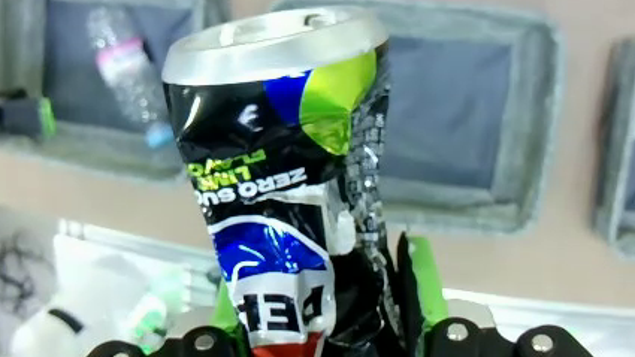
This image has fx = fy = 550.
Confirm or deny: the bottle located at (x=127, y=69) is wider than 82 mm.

Nope

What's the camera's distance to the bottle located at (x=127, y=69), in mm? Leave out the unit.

589

